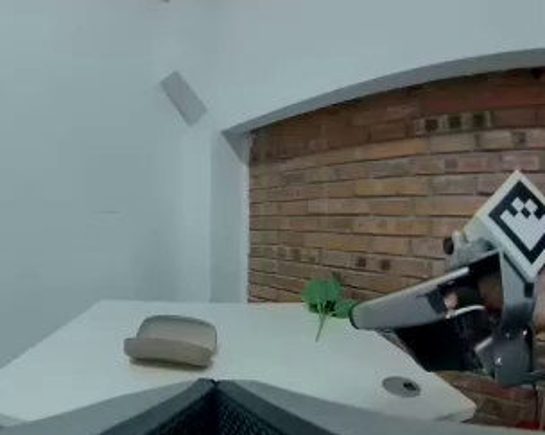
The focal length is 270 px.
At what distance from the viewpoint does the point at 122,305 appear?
742 mm

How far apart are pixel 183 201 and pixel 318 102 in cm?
65.7

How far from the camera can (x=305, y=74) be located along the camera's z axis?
2.771 feet

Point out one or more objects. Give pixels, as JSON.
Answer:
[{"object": "case", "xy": [173, 339]}]

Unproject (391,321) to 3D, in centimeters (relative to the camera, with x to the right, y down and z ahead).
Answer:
(9.7, 8.0, 20.3)

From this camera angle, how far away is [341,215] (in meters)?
0.928

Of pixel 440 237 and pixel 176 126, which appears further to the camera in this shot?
pixel 176 126

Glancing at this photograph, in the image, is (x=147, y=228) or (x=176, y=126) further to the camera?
(x=176, y=126)

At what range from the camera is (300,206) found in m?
1.032

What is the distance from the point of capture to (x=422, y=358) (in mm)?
223

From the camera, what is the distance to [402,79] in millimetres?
716

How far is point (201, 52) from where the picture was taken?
1.057 metres

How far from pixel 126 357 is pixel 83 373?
94 millimetres

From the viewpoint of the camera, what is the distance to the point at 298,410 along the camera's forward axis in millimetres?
77

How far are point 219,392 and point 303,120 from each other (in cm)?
105.6

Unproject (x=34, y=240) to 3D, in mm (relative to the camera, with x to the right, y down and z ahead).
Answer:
(-750, 57, 654)

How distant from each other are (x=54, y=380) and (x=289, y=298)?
84.4 centimetres

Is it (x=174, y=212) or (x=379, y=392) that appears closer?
(x=379, y=392)
